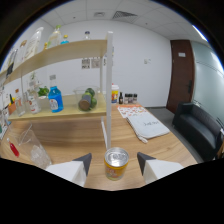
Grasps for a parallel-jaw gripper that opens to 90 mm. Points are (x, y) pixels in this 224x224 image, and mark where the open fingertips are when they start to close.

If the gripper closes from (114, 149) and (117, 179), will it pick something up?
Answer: Yes

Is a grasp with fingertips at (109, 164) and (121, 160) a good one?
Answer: No

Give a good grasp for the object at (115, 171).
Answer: [[100, 161], [131, 164]]

